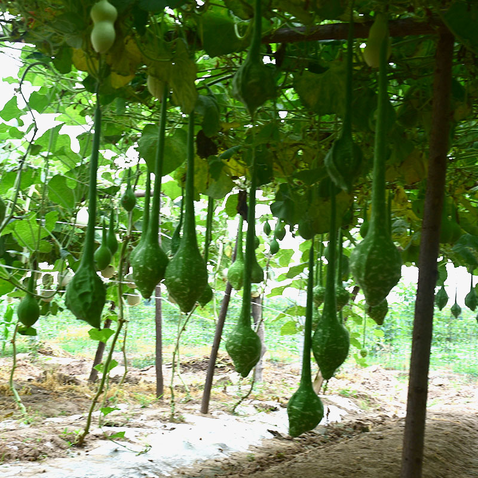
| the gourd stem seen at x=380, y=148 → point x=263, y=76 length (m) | 0.27 |
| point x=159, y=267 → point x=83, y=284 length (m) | 0.21 |
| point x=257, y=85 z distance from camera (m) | 1.67 |
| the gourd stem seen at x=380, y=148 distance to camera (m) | 1.66 |
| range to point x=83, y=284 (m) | 1.67 |
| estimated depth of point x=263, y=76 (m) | 1.66 |
